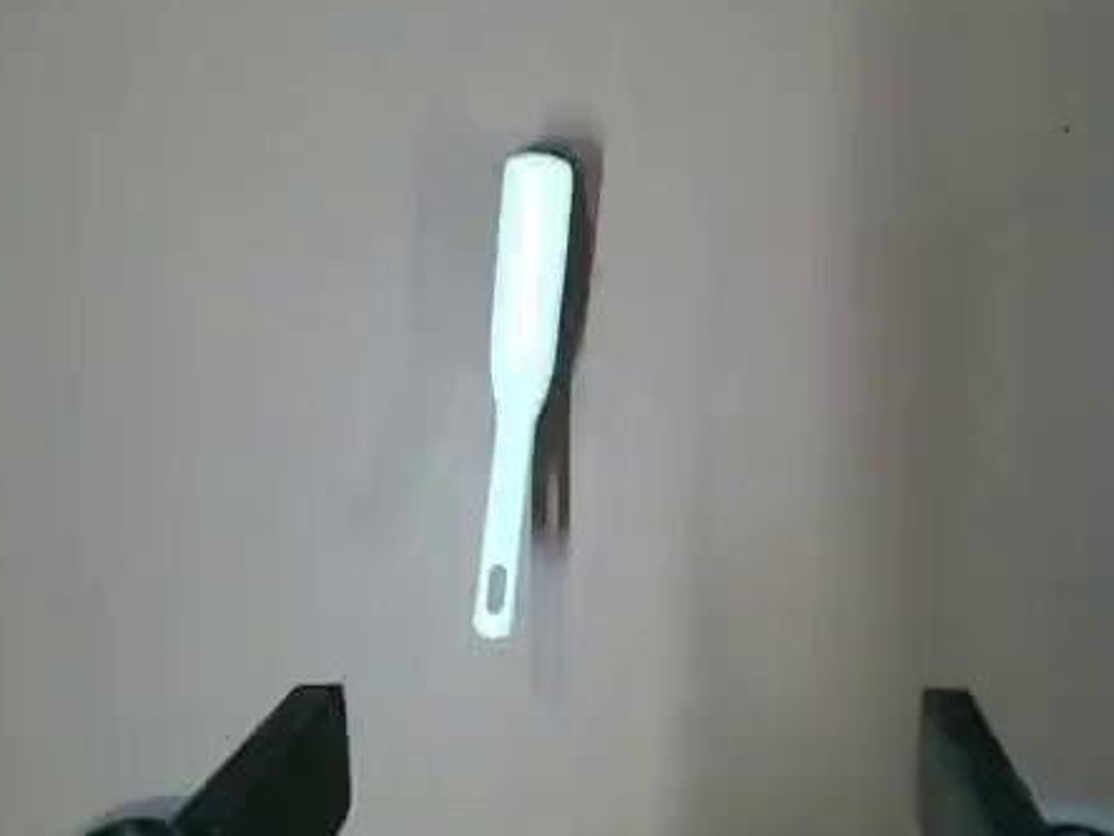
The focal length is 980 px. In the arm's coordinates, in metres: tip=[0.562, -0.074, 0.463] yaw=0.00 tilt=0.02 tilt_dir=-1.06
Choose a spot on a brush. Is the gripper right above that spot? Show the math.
Brush: pixel (528, 347)
Going straight down, the gripper lands at: (685, 364)
Error right in the picture ≈ -0.092 m
Error up in the picture ≈ 0.015 m
Picture right, in the arm's axes = (cos(yaw), sin(yaw)) = (cos(0.00), sin(0.00)) = (1.000, 0.000)
Picture up, in the arm's axes = (-sin(yaw), cos(yaw)) = (0.000, 1.000)
Move = error right × picture right + error up × picture up = -0.092 × (1.000, 0.000) + 0.015 × (0.000, 1.000) = (-0.092, 0.015) m
New position = tip + move = (0.562, -0.074) + (-0.092, 0.015) = (0.470, -0.059) m
Length of the move = √((-0.092)² + 0.015²) = 0.093 m
Lined up (within 0.02 m)? 0.093 ≥ 0.02, so no
